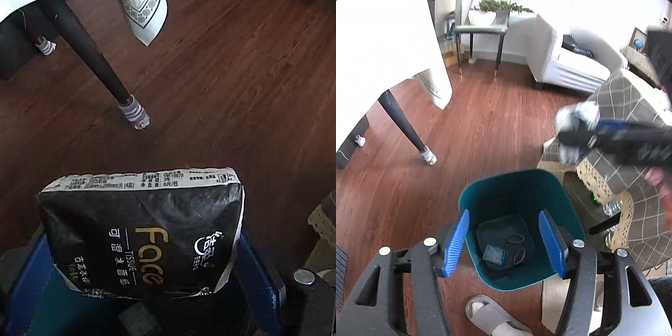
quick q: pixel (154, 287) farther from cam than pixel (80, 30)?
nope
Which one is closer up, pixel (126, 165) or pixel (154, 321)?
Pixel (154, 321) is in front.
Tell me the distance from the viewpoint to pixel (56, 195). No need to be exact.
Its depth is about 9 centimetres.
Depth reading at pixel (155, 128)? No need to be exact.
Roughly 72 centimetres.
